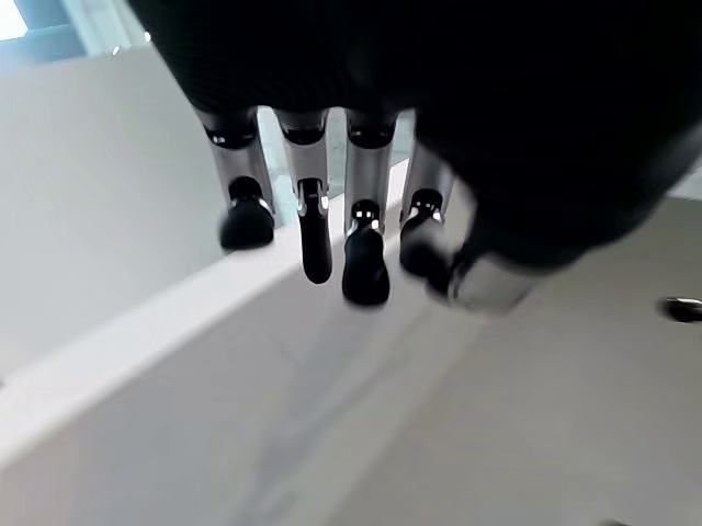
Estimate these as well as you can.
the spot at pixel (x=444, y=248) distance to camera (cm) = 11.5
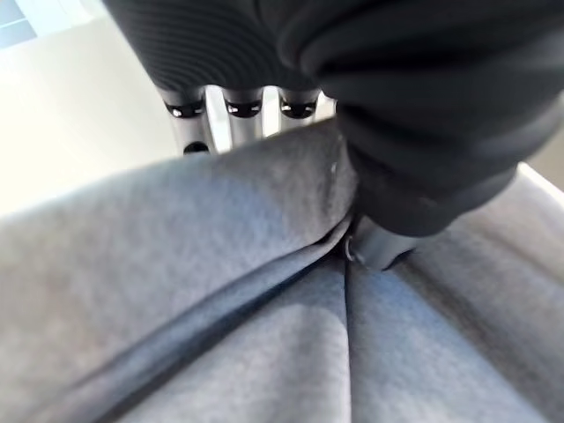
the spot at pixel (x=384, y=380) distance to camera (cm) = 7.3
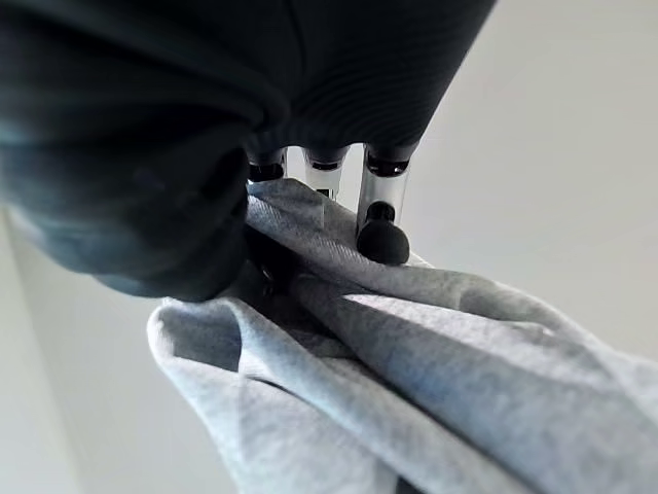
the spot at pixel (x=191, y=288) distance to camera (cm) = 8.3
